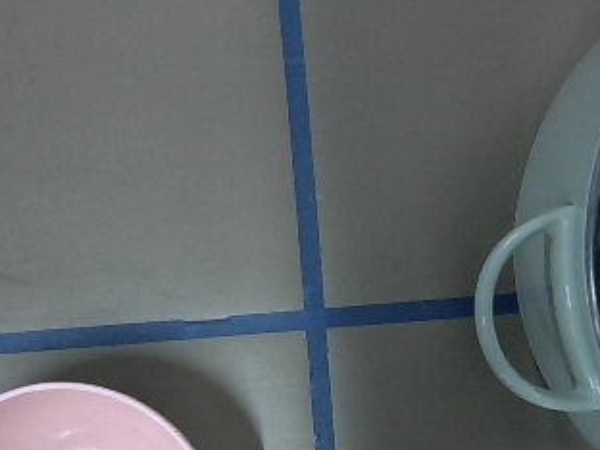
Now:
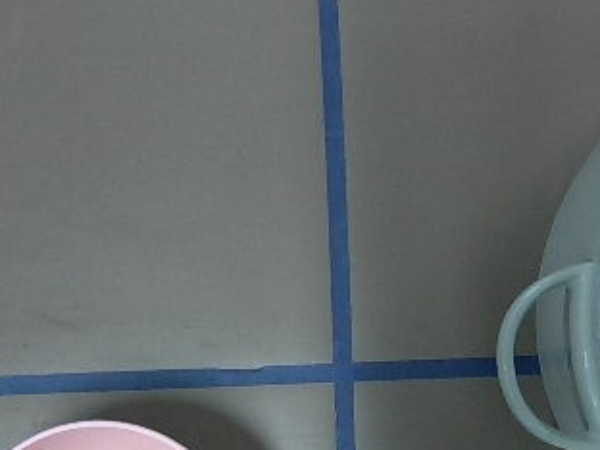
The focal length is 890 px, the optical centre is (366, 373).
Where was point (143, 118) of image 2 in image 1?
[85, 52]
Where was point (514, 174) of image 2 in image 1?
[489, 99]
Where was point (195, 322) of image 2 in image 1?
[154, 272]
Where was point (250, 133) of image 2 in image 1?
[203, 65]
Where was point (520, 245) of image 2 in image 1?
[497, 177]
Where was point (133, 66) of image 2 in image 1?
out of view
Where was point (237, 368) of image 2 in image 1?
[202, 319]
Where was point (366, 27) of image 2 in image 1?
out of view
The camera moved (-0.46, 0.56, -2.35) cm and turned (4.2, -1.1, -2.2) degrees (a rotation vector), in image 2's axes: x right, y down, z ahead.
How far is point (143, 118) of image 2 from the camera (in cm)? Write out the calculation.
Same point in image 1: (85, 52)
Lens distortion: small
With the camera's turn undone = (85, 52) rotated by (-4.2, 1.1, 2.2) degrees = (121, 116)
Shift in x = 121 - 143 = -22 px
Pixels from centre = 121 - 366 = -245 px
Depth = (focal length * move right - pixels from centre * move ahead) / shift = (890 * (-0.46) - (-245) * (-2.35)) / (-22) = (-409.4 - 575.75) / (-22) = -985.15 / (-22) = 44.8 cm
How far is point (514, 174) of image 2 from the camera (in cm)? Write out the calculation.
Same point in image 1: (489, 99)
Lens distortion: small
With the camera's turn undone = (489, 99) rotated by (-4.2, 1.1, 2.2) degrees = (513, 173)
Shift in x = 513 - 514 = -1 px, too small to triangulate
Estimated depth ~ 44.9 cm
